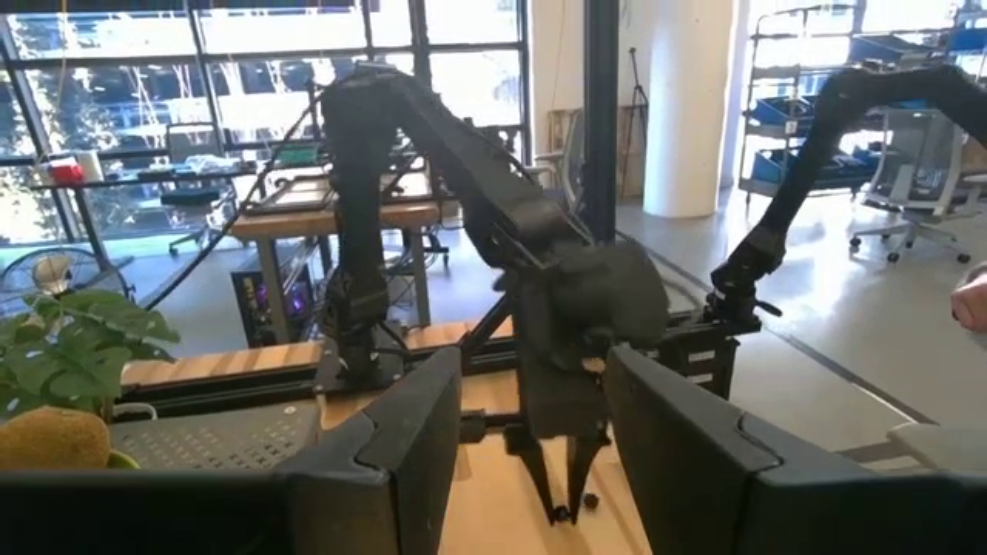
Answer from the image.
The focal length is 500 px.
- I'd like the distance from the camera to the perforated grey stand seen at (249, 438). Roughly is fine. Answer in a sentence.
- The distance from the camera to the perforated grey stand seen at (249, 438) is 16 in.
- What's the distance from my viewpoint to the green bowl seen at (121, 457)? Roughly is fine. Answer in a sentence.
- From the lens, the green bowl seen at (121, 457) is about 11 in away.
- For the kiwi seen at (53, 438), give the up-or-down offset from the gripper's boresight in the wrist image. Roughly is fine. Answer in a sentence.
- In the tool frame, the up-or-down offset from the tool line to the kiwi seen at (53, 438) is 4 in down.
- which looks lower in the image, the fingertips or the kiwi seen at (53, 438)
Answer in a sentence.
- The kiwi seen at (53, 438) is lower in the image.
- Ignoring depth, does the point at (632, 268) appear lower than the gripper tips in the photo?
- No.
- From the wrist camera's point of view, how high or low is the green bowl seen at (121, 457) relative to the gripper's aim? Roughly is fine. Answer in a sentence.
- In the gripper's frame, the green bowl seen at (121, 457) sits relative to its pointing line, up or down, at 5 in down.
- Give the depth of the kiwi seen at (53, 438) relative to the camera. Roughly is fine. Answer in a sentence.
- The estimated depth of the kiwi seen at (53, 438) from the camera is 10 in.
